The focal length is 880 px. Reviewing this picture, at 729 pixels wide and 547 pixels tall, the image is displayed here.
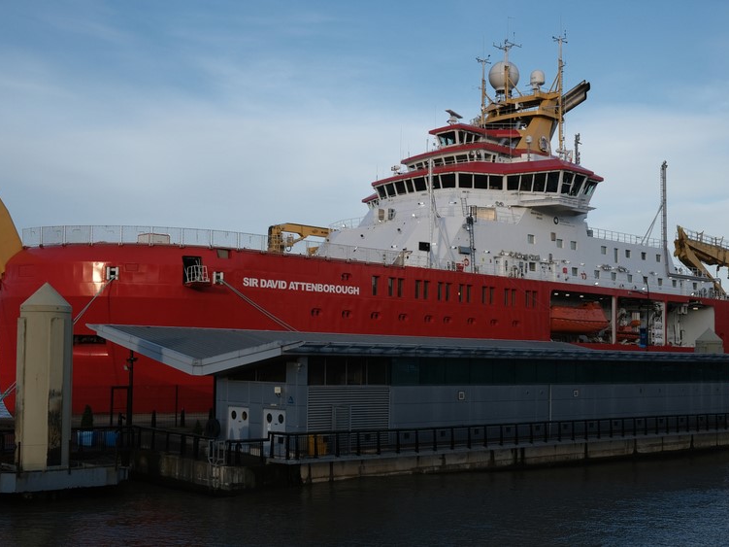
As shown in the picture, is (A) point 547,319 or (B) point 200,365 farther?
(A) point 547,319

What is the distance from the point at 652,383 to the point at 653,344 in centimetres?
1869

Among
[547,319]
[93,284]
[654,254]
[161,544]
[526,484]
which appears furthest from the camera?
[654,254]

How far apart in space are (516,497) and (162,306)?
627 inches

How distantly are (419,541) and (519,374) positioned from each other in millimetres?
13071

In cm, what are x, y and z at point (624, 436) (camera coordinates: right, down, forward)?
(1023, 641, 3428)

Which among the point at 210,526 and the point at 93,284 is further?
the point at 93,284

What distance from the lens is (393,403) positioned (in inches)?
1122

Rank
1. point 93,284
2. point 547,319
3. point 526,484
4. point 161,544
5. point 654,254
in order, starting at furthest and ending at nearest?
point 654,254 > point 547,319 > point 93,284 > point 526,484 > point 161,544

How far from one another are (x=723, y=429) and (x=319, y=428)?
21.4 metres

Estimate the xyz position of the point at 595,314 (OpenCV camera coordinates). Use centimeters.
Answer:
(1324, 234, 5002)

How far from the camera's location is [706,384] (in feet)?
132

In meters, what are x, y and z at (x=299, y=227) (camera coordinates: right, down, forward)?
(-4.15, -2.91, 56.22)

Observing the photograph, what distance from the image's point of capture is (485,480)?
92.8ft

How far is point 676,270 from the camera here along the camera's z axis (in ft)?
202

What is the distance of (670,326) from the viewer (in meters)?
58.9

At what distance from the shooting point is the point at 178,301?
34482mm

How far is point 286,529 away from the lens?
2101 cm

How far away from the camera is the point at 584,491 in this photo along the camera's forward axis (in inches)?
1078

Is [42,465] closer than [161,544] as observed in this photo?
No

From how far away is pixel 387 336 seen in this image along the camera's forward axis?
121 ft

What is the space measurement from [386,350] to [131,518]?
9352 mm

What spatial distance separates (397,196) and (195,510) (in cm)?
3237
